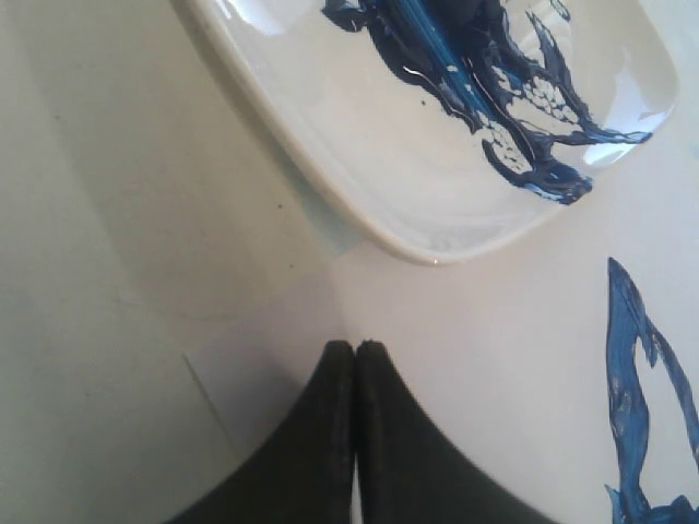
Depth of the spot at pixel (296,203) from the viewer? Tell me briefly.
Somewhere near 139 mm.
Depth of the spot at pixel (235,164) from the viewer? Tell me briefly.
Somewhere near 131 mm.
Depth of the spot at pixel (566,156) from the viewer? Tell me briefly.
Somewhere near 202 mm.
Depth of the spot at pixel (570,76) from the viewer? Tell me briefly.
Somewhere near 224 mm.
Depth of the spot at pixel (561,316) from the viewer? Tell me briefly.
Somewhere near 196 mm.
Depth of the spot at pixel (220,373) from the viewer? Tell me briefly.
Somewhere near 114 mm.
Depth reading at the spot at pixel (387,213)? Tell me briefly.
145 mm from the camera.
